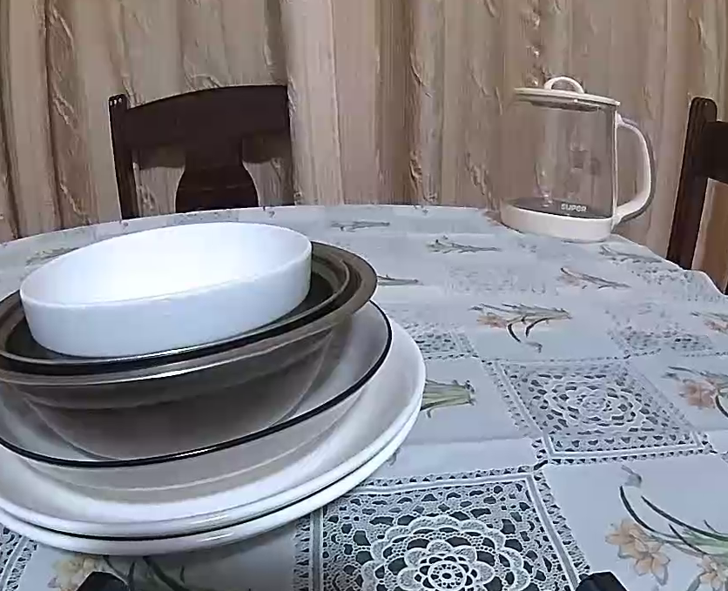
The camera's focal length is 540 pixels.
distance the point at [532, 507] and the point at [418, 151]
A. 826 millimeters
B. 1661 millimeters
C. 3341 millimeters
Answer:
A
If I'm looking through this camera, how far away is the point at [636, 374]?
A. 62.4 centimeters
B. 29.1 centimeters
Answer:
B
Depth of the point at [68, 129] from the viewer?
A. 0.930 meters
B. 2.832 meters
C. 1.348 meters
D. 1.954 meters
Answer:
A
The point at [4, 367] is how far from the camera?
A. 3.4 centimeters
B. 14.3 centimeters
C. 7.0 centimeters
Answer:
B
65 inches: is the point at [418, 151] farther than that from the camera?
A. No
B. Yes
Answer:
A
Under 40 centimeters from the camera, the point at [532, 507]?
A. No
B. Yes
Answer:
B
